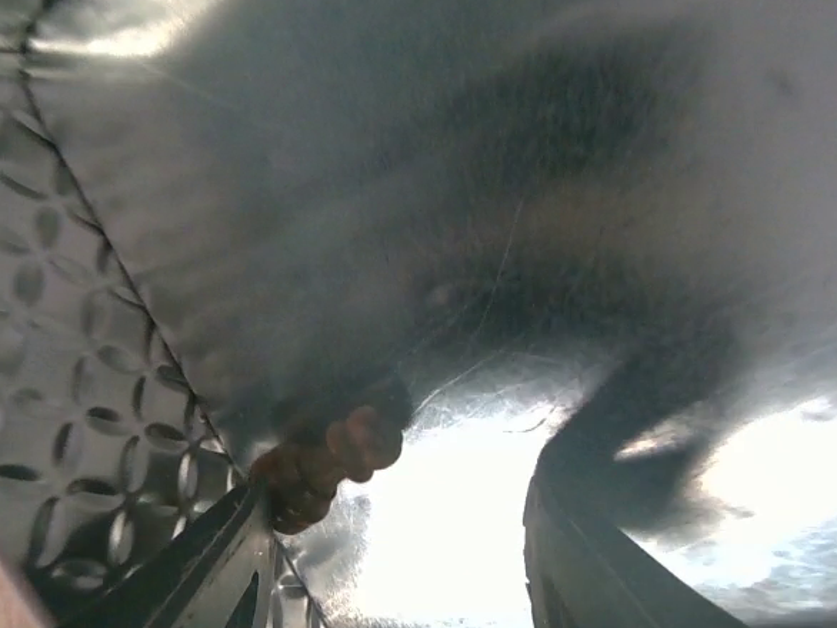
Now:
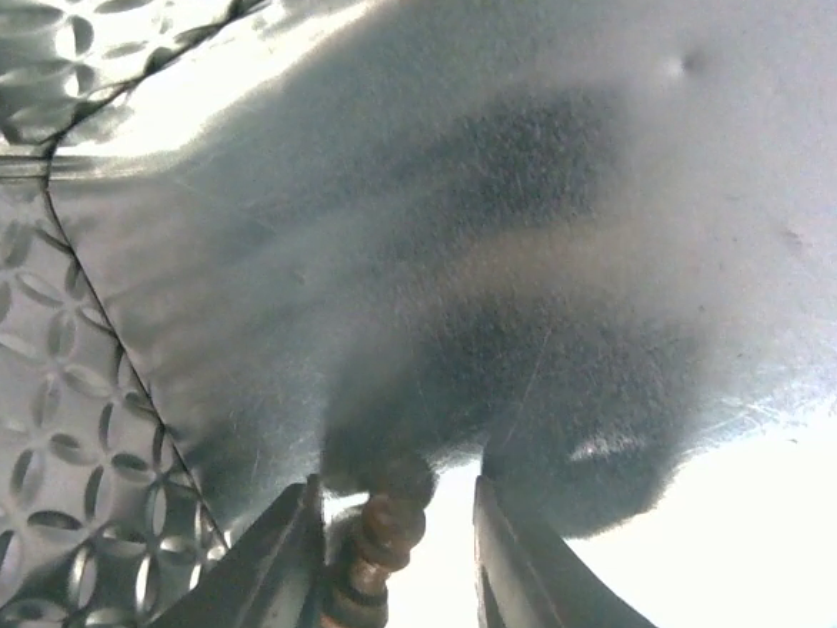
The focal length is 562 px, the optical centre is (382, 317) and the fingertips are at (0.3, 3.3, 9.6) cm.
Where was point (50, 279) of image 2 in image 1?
[33, 173]
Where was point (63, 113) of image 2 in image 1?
out of view
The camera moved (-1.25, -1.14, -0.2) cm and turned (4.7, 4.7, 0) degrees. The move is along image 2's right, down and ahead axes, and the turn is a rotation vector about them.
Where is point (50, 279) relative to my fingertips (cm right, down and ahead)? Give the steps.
In image 1: (33, 173)
Lens distortion: small
Corrected for the turn = (33, 173) rotated by (-4.7, -4.7, 0) degrees = (-27, 215)
Disparity in x = -27 - 50 = -77 px
Pixels from centre = -27 - 382 = -409 px
Depth = (focal length · move right - pixels from centre · move ahead) / disparity = (562 · (-1.25) - (-409) · (-0.2)) / (-77) = (-702.5 - 81.8) / (-77) = -784.3 / (-77) = 10.2 cm
Right of the camera = (x - centre x) · depth / focal length = (50 - 382) · 10.2 / 562 = -6.0 cm
Down from the camera = (y - centre y) · depth / focal length = (279 - 317) · 10.2 / 562 = -0.7 cm
From the fingertips = (right, down, depth) - fingertips = (-6.0, -0.7, 10.2) - (0.3, 3.3, 9.6) = (-6.3, -4.0, 0.6) cm
If I closed now, would that point be between the fingertips? no
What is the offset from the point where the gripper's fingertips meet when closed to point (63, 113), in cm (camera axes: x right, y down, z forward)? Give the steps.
In image 1: out of view, so can't triangulate
Estimated depth ≈ 9.3 cm
Right of the camera = (x - centre x) · depth / focal length = (63 - 382) · 9.3 / 562 = -5.3 cm
Down from the camera = (y - centre y) · depth / focal length = (113 - 317) · 9.3 / 562 = -3.4 cm
From the fingertips = (right, down, depth) - fingertips = (-5.3, -3.4, 9.3) - (0.3, 3.3, 9.6) = (-5.6, -6.7, -0.3) cm
If I closed now, would that point be between the fingertips? no
